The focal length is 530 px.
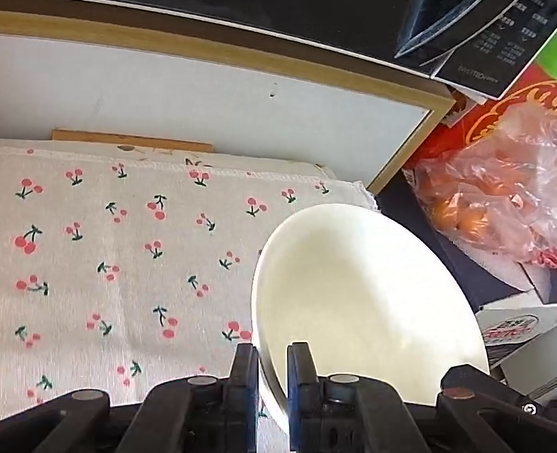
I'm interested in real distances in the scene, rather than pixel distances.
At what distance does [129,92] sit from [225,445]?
280mm

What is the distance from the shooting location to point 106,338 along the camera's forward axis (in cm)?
25.5

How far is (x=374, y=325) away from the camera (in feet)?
0.675

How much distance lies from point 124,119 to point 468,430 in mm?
320

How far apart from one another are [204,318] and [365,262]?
0.387 feet

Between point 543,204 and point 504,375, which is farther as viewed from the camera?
point 504,375

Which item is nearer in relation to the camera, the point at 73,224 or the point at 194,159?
the point at 73,224

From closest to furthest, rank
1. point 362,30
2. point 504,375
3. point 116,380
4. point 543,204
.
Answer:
point 116,380 < point 362,30 < point 543,204 < point 504,375

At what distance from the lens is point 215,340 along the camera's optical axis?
0.284 m

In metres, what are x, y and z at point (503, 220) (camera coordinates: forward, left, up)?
(0.549, -0.251, 0.007)

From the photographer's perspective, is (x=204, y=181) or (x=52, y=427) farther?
(x=204, y=181)

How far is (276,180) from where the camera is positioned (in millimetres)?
385

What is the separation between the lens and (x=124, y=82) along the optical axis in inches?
12.72

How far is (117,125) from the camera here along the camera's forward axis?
350mm

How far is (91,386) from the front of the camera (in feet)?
0.772

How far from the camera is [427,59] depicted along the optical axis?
0.309 metres

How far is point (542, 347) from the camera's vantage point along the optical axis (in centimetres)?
73.3

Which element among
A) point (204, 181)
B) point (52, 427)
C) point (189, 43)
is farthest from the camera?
point (204, 181)

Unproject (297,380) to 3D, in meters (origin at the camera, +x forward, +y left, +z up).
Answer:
(0.116, -0.004, -0.035)

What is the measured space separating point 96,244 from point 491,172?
0.462 m

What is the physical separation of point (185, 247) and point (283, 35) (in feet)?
0.450

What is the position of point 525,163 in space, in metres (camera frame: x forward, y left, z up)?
(0.564, -0.288, 0.074)

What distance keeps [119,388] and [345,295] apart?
0.123m
